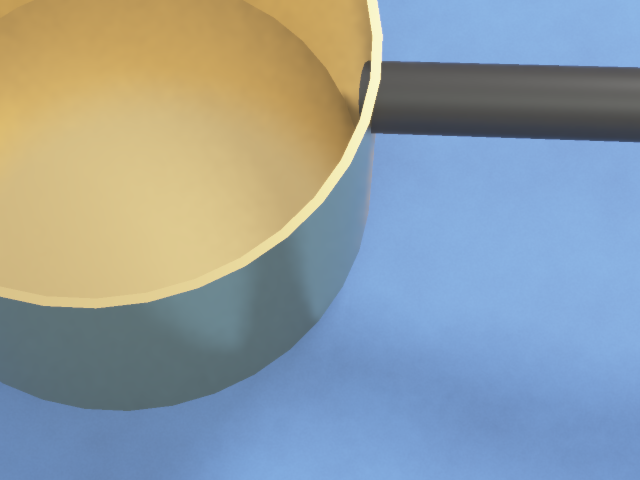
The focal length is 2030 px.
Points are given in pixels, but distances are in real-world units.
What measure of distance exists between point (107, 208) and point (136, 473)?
0.093 metres

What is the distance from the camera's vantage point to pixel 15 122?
702 millimetres

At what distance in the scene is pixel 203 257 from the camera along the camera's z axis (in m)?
0.680

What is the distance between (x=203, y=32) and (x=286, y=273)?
140 mm

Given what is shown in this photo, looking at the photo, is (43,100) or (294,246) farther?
(43,100)

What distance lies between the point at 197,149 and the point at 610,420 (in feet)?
0.549

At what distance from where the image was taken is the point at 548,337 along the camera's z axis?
2.204ft

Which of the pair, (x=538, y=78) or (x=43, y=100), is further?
(x=43, y=100)

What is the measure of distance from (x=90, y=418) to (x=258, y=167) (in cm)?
10.4

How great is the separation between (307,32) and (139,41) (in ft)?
0.197

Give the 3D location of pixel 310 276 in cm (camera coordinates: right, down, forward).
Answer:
(-0.3, 1.1, 63.1)

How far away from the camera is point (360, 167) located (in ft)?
2.017

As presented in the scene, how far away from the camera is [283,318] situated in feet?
2.101

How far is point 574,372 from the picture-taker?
0.667 metres

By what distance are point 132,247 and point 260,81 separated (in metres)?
0.076

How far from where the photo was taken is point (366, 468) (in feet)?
2.146

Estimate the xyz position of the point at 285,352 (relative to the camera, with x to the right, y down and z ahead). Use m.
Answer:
(-0.011, 0.037, 0.670)

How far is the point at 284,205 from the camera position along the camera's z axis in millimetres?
688

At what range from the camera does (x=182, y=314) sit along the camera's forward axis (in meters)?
0.592

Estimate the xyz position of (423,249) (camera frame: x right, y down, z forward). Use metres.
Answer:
(0.035, 0.003, 0.685)
